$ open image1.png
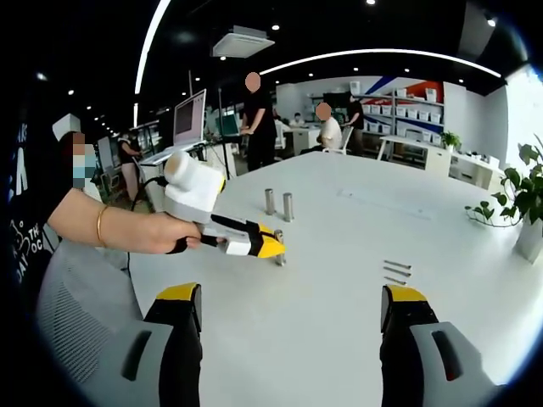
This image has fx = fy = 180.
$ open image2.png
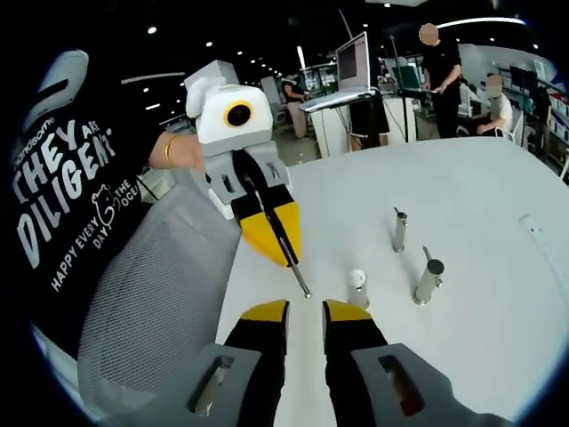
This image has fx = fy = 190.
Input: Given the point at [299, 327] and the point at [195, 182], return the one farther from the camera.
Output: point at [195, 182]
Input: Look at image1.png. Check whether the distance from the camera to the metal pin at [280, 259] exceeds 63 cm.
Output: no
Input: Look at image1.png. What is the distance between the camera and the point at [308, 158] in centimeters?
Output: 99
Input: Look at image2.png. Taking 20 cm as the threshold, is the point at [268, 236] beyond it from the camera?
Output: no
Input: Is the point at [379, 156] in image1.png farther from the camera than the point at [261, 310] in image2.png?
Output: yes
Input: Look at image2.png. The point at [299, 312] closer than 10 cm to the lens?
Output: no
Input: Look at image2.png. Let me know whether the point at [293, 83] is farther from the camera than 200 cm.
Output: yes
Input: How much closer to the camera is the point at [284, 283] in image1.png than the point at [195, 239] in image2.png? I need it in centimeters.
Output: 6
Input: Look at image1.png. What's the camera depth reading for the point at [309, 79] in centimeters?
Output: 484
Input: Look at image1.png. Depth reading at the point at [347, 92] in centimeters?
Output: 327
